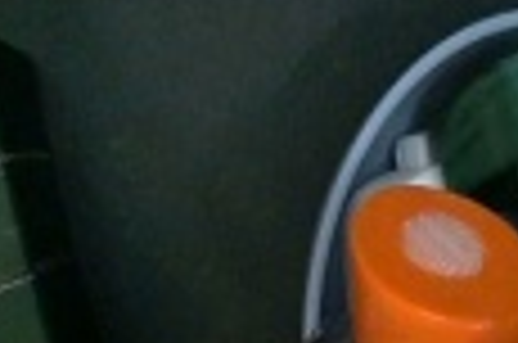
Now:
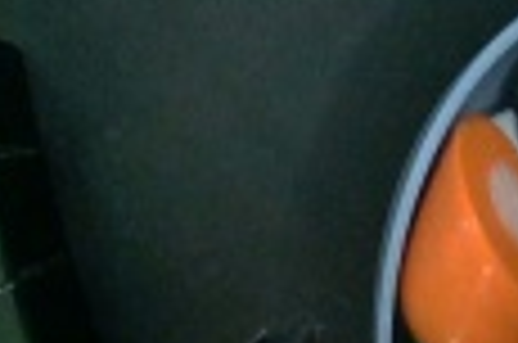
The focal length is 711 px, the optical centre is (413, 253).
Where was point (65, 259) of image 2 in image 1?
[70, 256]
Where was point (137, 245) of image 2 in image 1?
[138, 246]
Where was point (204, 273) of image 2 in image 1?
[201, 274]
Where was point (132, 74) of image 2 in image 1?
[138, 87]
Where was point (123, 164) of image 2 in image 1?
[127, 170]
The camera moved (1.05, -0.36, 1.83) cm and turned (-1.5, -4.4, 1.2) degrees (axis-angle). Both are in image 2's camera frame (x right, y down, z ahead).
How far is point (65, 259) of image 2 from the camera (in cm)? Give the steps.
Match in image 1: (70, 256)
Lens distortion: small
With the camera's turn undone = (70, 256) rotated by (1.5, 4.4, -1.2) degrees = (135, 244)
Disparity in x = 135 - 65 = 70 px
Pixels from centre = 135 - 413 = -278 px
Depth = (focal length * move right - pixels from centre * move ahead) / disparity = (711 * 1.05 - (-278) * 1.83) / 70 = (746.55 - (-508.74)) / 70 = 1255.29 / 70 = 17.9 cm
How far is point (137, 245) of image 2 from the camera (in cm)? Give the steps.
Match in image 1: (138, 246)
Lens distortion: small
With the camera's turn undone = (138, 246) rotated by (1.5, 4.4, -1.2) degrees = (199, 233)
Disparity in x = 199 - 137 = 62 px
Pixels from centre = 199 - 413 = -214 px
Depth = (focal length * move right - pixels from centre * move ahead) / disparity = (711 * 1.05 - (-214) * 1.83) / 62 = (746.55 - (-391.62)) / 62 = 1138.17 / 62 = 18.4 cm
